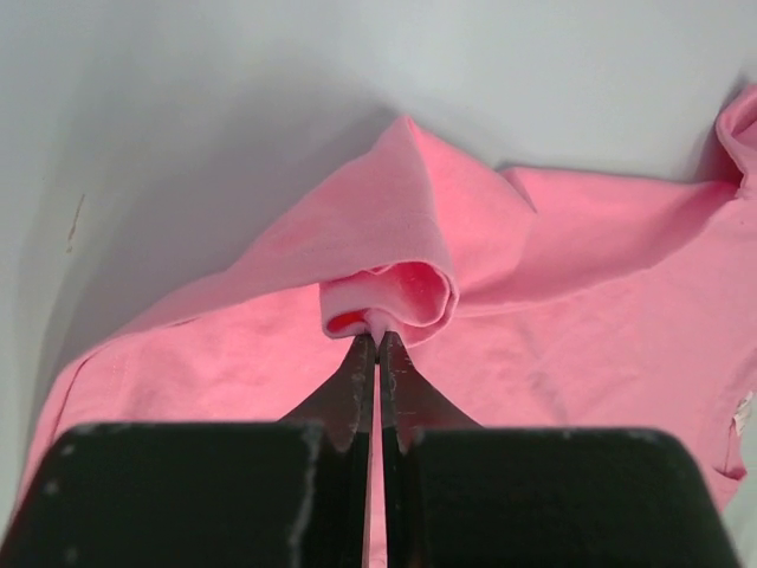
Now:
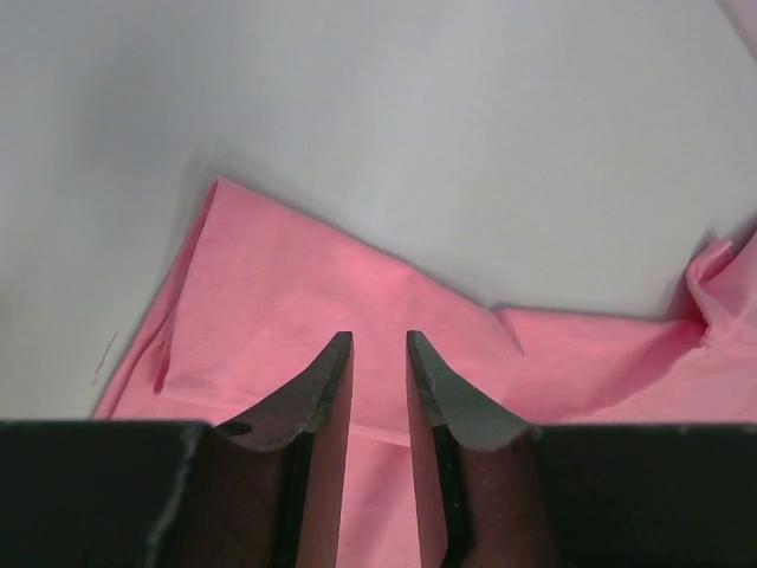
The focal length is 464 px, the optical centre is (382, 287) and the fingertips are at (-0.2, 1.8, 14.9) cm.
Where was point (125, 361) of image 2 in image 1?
[100, 228]
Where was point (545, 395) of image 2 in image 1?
[563, 265]
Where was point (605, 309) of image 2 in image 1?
[626, 169]
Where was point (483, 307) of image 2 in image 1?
[488, 166]
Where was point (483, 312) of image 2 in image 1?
[489, 172]
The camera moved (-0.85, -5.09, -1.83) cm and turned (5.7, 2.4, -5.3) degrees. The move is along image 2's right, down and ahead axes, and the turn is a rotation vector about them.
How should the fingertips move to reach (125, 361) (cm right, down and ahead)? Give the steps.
Same point in image 1: (100, 228)
Lens distortion: small
Corrected for the turn = (100, 228) rotated by (-5.7, -2.4, 5.3) degrees = (81, 246)
Parallax in y = 246 − 361 = -115 px
Pixels from centre = 246 − 287 = -41 px
Depth = (focal length × move down − pixels from centre × move ahead) ÷ parallax = (464 × (-5.09) − (-41) × (-1.83)) ÷ (-115) = (-2361.76 − 75.03) ÷ (-115) = -2436.79 ÷ (-115) = 21.2 cm
Right of the camera ≈ -11.9 cm
Down from the camera ≈ 3.4 cm
From the fingertips = (right, down, depth) − fingertips = (-11.9, 3.4, 21.2) − (-0.2, 1.8, 14.9) = (-11.7, 1.6, 6.3) cm
If I closed now, would that point be between the fingertips? no
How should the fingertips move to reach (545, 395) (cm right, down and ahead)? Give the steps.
Same point in image 1: (563, 265)
Lens distortion: small
Corrected for the turn = (563, 265) rotated by (-5.7, -2.4, 5.3) degrees = (540, 327)
Parallax in y = 327 − 395 = -68 px
Pixels from centre = 327 − 287 = 40 px
Depth = (focal length × move down − pixels from centre × move ahead) ÷ parallax = (464 × (-5.09) − 40 × (-1.83)) ÷ (-68) = (-2361.76 − (-73.2)) ÷ (-68) = -2288.56 ÷ (-68) = 33.7 cm
Right of the camera = (x − centre x) × depth ÷ focal length = (545 − 382) × 33.7 ÷ 464 = 11.8 cm
Down from the camera = (y − centre y) × depth ÷ focal length = (395 − 287) × 33.7 ÷ 464 = 7.8 cm
From the fingertips = (right, down, depth) − fingertips = (11.8, 7.8, 33.7) − (-0.2, 1.8, 14.9) = (12.0, 6.0, 18.8) cm
If I closed now, would that point be between the fingertips? no
